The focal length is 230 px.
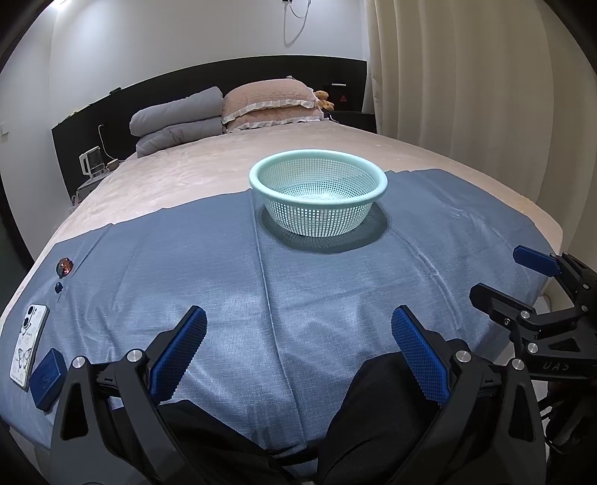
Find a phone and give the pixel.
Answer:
(28,344)

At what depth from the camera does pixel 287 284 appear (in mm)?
244

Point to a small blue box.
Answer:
(47,376)

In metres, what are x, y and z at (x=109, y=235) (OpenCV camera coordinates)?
(-0.387, -0.015, 0.354)

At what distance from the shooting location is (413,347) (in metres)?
0.080

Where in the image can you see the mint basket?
(318, 175)

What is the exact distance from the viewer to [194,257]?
11.24 inches

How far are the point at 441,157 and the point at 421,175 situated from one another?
34.0cm

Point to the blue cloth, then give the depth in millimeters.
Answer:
[298, 298], 228 millimeters

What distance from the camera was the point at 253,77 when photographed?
140.7cm

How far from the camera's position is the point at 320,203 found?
25.7 cm

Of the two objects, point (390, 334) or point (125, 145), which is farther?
point (125, 145)

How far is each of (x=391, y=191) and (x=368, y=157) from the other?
0.250 meters

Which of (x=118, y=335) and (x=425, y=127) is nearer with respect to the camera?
(x=118, y=335)

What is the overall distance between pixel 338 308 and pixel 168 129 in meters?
1.422

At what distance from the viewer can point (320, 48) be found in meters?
1.447

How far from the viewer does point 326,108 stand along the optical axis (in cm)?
153.9

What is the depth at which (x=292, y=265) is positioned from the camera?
268mm

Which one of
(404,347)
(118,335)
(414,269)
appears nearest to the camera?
(404,347)

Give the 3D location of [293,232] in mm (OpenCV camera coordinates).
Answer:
(-7, -15, 318)

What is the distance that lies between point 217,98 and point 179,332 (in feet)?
4.885
